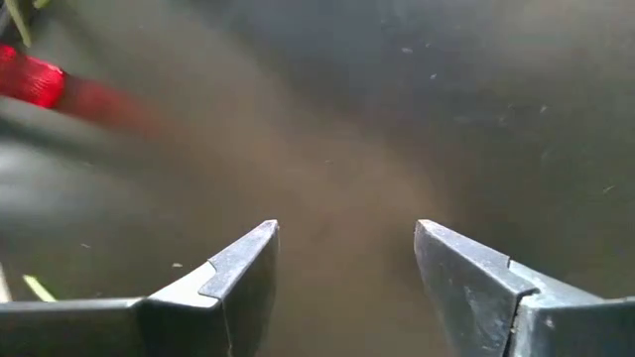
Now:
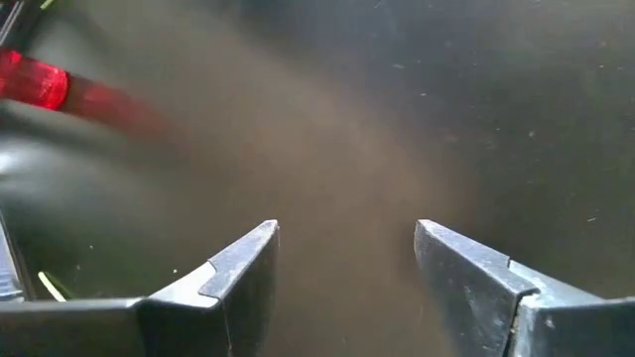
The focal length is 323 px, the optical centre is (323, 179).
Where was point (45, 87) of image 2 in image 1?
[38, 84]
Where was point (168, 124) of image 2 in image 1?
[165, 120]
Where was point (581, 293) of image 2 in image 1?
on the gripper
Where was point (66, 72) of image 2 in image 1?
[61, 70]
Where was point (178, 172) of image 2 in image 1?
[175, 168]
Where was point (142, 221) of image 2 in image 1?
[138, 219]
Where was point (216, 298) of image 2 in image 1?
on the gripper
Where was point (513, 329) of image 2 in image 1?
on the gripper
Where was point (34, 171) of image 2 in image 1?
[25, 172]
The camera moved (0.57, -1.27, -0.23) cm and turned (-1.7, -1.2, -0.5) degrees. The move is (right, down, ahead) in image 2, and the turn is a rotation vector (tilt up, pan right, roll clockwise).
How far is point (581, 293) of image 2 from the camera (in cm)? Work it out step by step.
In image 1: it moves with the camera, so can't triangulate
Depth by eye ~ 6.3 cm
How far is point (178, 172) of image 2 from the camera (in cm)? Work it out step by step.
In image 1: (175, 168)
Lens distortion: small
Without the rotation = (175, 168) rotated by (1.7, 1.2, 0.5) degrees = (183, 157)
Parallax in y = 157 - 172 = -15 px
Pixels from centre = 157 - 179 = -22 px
Depth = (focal length * move down - pixels from centre * move ahead) / parallax = (323 * (-1.27) - (-22) * (-0.23)) / (-15) = (-410.21 - 5.06) / (-15) = -415.27 / (-15) = 27.7 cm
